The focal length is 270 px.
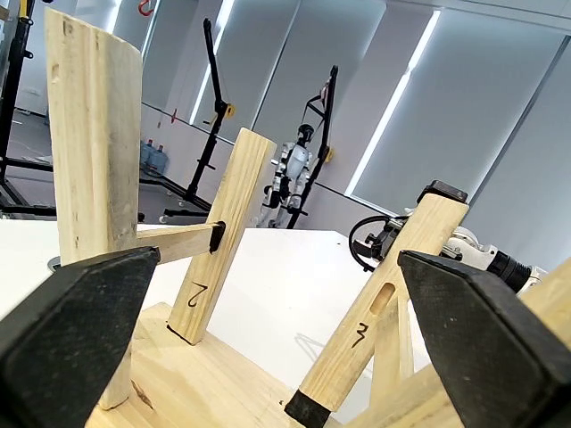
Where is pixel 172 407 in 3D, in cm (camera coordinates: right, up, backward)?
(-8.3, -12.9, -20.2)

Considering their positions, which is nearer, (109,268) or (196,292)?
(109,268)

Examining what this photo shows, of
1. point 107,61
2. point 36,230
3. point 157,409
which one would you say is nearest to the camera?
point 107,61

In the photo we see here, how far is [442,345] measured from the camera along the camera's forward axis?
7.3 centimetres

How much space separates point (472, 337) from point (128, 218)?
134mm

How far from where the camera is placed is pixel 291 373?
1.074ft

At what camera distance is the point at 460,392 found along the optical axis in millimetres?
65

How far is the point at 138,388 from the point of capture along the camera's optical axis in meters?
0.20

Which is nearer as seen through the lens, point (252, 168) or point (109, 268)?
point (109, 268)

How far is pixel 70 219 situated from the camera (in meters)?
0.12

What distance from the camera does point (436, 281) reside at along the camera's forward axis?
77 mm

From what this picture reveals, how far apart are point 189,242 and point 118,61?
12.4 cm

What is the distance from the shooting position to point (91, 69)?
0.11 m

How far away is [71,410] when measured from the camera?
0.186 ft

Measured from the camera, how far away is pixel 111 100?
0.373ft

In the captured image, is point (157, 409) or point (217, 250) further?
point (217, 250)

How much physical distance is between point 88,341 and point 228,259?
0.20 m

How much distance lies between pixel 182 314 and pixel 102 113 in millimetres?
202

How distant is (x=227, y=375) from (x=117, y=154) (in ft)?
0.68

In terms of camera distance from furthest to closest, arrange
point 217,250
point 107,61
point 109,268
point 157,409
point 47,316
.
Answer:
1. point 217,250
2. point 157,409
3. point 107,61
4. point 109,268
5. point 47,316

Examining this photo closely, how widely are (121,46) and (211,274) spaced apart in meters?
0.19

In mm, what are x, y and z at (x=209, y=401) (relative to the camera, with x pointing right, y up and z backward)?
(-61, -135, -218)

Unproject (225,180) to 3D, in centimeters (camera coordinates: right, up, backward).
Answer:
(-5.5, 4.9, -24.6)
